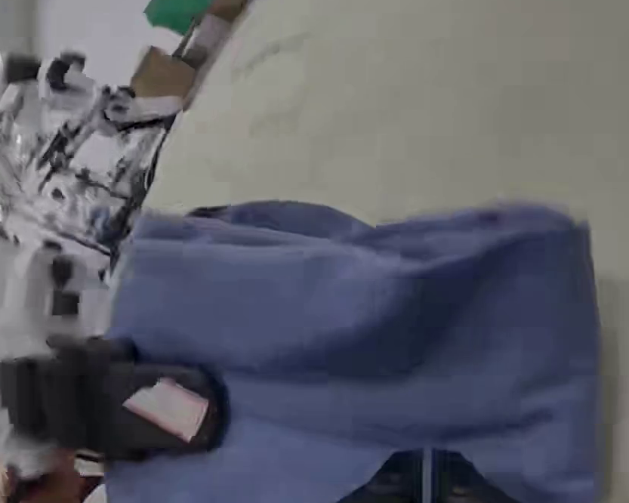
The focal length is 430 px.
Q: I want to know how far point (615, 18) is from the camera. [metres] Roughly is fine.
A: It's 0.17 metres away.
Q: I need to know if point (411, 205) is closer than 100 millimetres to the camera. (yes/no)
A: no
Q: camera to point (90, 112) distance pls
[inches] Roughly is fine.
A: 88 inches.
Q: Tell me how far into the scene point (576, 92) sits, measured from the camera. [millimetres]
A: 177 millimetres, roughly.
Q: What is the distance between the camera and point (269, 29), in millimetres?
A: Estimated at 828 millimetres.
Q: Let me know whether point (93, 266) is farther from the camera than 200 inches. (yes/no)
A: no
